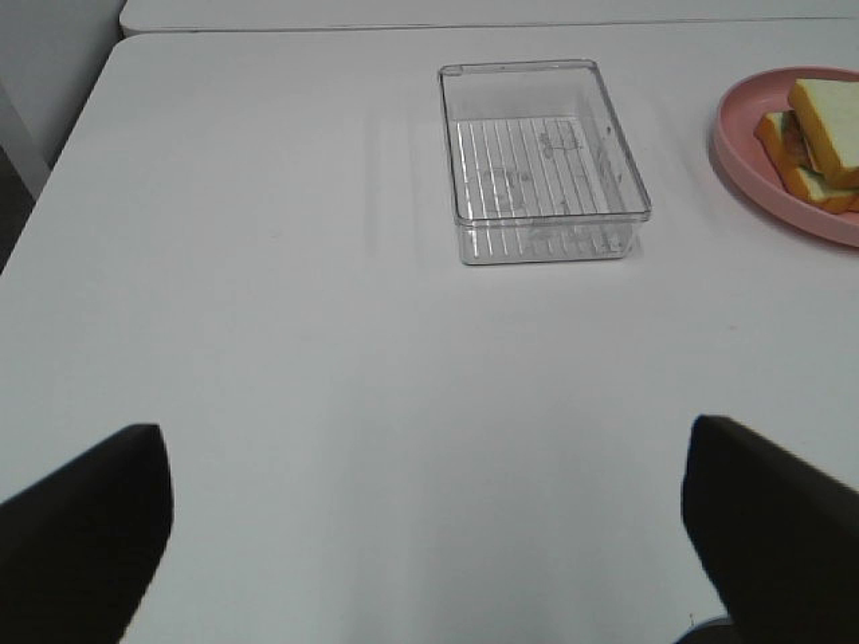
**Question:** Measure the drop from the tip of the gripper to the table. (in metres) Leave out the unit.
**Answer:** 0.236

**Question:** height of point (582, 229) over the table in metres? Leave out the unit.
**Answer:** 0.029

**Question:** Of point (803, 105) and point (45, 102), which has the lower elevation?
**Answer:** point (45, 102)

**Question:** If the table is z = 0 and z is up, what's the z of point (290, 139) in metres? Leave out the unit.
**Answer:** 0.000

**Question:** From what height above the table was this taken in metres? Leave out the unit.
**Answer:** 0.349

